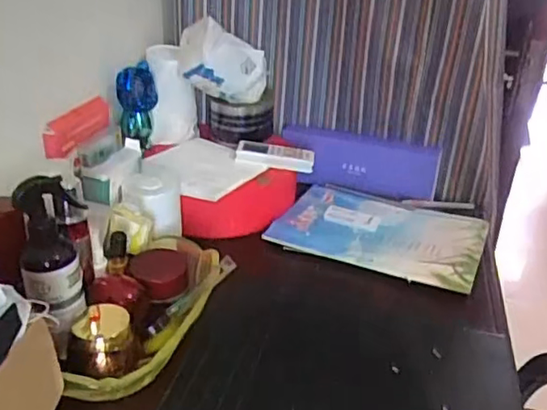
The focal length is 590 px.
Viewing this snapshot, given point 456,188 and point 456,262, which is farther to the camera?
point 456,188

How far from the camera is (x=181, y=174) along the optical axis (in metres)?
0.826

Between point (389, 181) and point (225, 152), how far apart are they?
0.281m

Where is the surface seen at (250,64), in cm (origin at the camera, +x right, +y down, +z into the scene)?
(-3.5, -21.9, 90.7)

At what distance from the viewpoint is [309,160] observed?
90.4cm

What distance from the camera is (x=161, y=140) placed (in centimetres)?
94.8

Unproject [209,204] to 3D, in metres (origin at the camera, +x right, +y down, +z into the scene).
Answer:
(-0.089, -0.001, 0.820)

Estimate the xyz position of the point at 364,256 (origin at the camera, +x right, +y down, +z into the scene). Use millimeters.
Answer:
(126, 71, 809)

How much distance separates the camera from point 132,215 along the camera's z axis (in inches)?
27.97

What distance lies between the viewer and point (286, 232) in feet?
2.832

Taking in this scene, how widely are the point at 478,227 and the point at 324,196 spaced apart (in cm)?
24.4

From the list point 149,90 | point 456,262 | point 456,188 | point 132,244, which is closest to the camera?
point 132,244

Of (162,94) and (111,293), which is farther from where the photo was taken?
(162,94)

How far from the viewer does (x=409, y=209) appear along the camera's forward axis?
0.944 m

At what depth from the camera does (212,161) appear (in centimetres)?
89.0

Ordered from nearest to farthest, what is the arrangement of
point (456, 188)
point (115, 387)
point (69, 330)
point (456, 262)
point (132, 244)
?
point (115, 387) → point (69, 330) → point (132, 244) → point (456, 262) → point (456, 188)

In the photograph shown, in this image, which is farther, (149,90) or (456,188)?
(456,188)

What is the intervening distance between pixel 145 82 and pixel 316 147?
29.0 cm

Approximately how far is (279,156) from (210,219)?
0.489 ft

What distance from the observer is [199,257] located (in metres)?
0.711

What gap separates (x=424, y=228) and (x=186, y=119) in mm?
408

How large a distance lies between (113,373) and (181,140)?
18.45 inches

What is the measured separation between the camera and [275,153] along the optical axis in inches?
35.31
